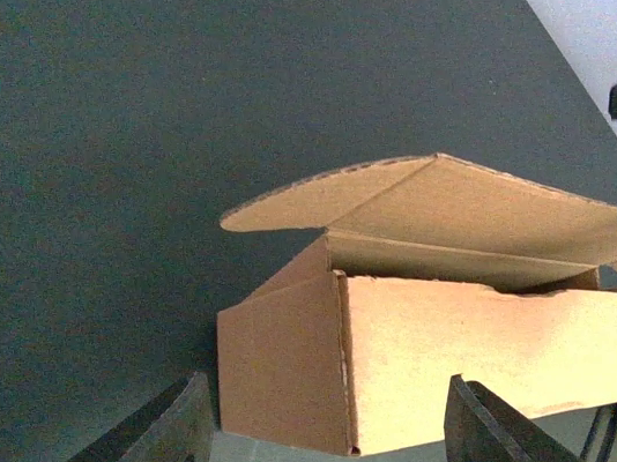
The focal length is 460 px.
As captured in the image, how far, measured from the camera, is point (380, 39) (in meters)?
0.367

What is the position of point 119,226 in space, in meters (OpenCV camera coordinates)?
(-0.083, -0.002, 0.203)

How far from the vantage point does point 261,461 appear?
19.4 centimetres

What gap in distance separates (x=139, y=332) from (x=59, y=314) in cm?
3.1

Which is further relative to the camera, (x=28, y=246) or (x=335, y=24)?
(x=335, y=24)

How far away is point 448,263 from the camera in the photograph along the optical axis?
0.601ft

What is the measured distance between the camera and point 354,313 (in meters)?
0.129

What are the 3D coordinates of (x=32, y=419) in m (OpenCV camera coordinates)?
(-0.097, 0.067, 0.160)

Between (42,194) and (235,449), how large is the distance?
13.4cm

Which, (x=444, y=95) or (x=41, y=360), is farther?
(x=444, y=95)

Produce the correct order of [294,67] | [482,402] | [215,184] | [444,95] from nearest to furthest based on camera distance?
[482,402] → [215,184] → [294,67] → [444,95]

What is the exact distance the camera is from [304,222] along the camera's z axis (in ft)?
0.424

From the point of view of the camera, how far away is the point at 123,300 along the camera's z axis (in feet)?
0.628

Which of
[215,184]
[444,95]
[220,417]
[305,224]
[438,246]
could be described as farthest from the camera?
[444,95]

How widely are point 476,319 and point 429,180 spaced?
69 mm

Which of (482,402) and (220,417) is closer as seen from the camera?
(482,402)

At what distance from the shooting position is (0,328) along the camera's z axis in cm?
16.6

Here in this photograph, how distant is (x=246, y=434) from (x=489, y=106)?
14.56 inches

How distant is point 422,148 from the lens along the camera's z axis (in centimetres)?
34.1

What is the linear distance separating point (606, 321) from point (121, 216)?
0.224m

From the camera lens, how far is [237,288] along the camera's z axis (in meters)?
0.220

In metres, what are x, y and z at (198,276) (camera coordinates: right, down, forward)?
(-0.051, 0.021, 0.212)

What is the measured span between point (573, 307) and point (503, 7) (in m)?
0.468
